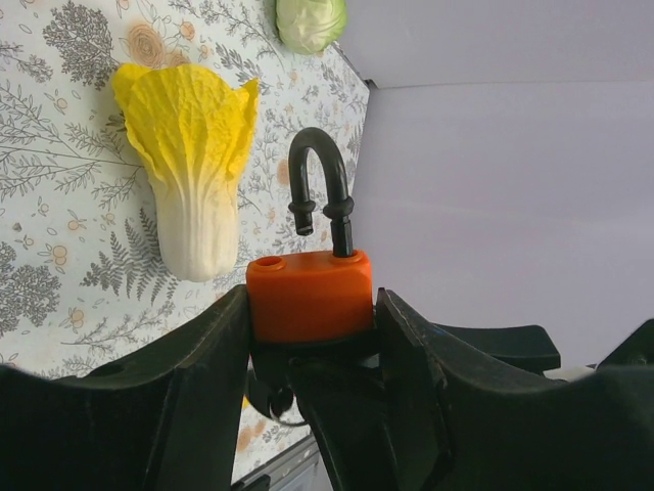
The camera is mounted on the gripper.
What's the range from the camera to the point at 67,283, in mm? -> 336 mm
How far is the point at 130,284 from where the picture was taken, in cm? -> 39.0 cm
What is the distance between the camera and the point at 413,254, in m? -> 0.784 m
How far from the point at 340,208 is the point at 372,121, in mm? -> 771 mm
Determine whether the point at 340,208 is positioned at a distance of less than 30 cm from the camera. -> Yes
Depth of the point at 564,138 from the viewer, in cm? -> 68.4 cm
